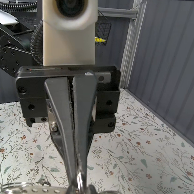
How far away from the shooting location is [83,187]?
0.291 feet

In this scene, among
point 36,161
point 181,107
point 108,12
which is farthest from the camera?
point 108,12

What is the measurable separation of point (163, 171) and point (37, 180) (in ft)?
1.233

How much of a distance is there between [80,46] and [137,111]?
651 mm

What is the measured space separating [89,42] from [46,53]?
0.043 metres

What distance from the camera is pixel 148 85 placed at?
84.2 centimetres

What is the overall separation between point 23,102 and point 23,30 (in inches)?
6.24

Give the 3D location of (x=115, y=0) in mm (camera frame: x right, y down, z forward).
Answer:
(79, -424, 770)

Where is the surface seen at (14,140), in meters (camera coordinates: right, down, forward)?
(-0.290, 0.140, 0.514)

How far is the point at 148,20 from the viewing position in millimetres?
799

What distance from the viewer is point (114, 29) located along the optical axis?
2.734 feet

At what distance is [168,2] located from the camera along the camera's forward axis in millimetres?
691

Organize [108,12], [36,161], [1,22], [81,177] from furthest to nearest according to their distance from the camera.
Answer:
[108,12]
[36,161]
[1,22]
[81,177]

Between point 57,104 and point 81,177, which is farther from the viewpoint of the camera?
point 57,104

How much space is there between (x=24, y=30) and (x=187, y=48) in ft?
1.983

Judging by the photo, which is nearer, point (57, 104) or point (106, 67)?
point (57, 104)

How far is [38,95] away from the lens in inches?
5.58

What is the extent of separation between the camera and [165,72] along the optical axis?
29.08 inches

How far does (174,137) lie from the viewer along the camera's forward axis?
635 millimetres

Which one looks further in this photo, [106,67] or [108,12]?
[108,12]

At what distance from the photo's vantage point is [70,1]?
10.3 cm

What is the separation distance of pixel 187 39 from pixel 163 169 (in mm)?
452

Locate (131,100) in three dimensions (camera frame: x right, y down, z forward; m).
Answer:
(0.175, 0.019, 0.849)
